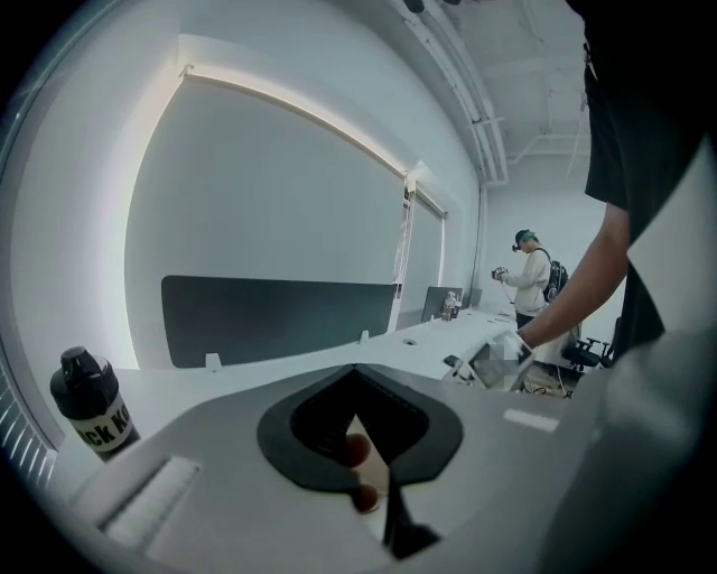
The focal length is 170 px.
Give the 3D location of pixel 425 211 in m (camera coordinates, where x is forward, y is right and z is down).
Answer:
(1.342, 0.596, -0.624)

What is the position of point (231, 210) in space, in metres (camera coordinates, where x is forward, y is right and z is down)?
(0.463, -0.412, -0.243)

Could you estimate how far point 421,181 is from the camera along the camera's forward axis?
3.670 feet

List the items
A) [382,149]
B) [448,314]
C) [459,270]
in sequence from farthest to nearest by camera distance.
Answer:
1. [459,270]
2. [448,314]
3. [382,149]

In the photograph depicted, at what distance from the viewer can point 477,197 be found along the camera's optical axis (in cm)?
216.5

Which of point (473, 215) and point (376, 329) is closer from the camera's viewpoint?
point (376, 329)

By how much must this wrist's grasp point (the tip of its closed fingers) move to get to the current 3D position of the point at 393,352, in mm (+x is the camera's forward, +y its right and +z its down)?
(525, 141, 220)

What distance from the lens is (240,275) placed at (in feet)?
1.705

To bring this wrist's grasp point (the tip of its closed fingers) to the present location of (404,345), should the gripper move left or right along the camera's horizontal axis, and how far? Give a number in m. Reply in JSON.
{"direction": "right", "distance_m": 0.207}

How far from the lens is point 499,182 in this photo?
6.822ft

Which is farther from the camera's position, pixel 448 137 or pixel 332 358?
pixel 448 137

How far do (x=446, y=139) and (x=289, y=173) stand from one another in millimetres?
1592

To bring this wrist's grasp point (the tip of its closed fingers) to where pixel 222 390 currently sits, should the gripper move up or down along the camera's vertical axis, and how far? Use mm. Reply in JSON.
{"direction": "down", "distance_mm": 196}

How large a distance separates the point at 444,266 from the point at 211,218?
1858 millimetres

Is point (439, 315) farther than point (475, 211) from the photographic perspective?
No

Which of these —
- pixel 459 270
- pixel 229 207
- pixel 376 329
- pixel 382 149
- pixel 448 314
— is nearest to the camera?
pixel 229 207

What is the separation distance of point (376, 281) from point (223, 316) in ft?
2.581

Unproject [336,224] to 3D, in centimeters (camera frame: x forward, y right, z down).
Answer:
(74.9, -8.8, -26.9)

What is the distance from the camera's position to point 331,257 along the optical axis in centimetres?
75.6

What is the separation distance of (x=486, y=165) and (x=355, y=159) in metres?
2.578

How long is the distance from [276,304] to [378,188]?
82.1 centimetres

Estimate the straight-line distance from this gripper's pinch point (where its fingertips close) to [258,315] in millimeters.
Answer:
402

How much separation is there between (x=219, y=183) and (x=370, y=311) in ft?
2.364

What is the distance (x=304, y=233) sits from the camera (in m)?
0.655

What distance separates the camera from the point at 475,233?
2165 mm

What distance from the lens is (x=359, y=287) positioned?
0.622 meters

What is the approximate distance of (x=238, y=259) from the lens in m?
0.507
